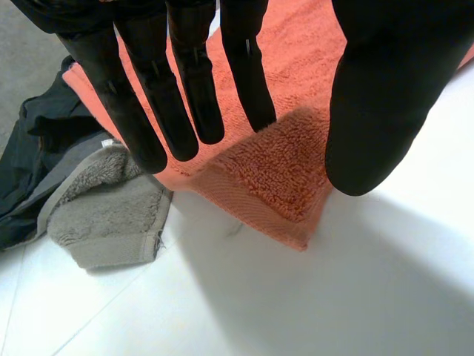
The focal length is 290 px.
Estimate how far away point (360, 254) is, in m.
0.138
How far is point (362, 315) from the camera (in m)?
0.123
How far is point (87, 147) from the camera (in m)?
0.269
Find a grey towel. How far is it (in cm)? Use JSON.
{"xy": [106, 214], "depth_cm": 22.8}
